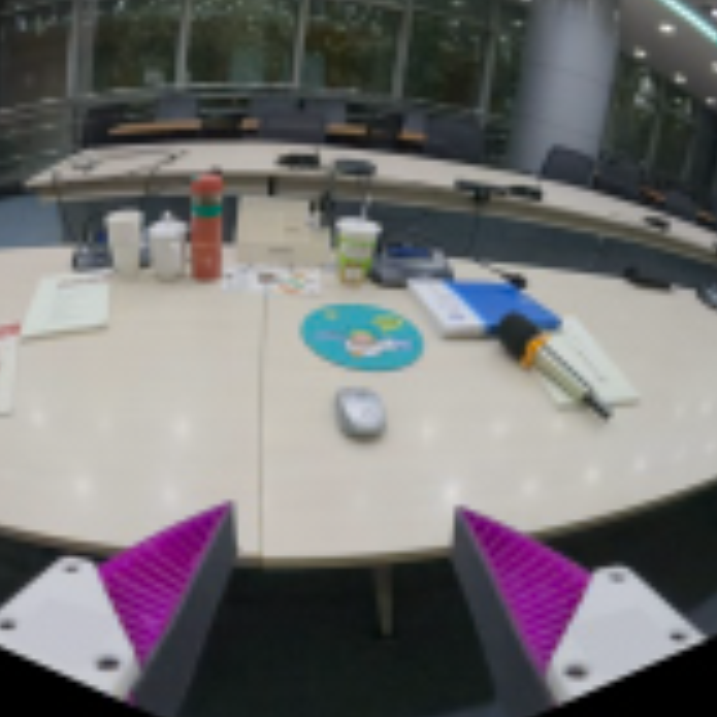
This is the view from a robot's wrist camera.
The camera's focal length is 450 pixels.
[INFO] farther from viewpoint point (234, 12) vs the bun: not in the image
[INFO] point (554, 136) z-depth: 3.69 metres
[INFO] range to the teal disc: 0.81 metres
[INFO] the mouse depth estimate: 0.59 metres
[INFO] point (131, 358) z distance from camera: 0.66 metres
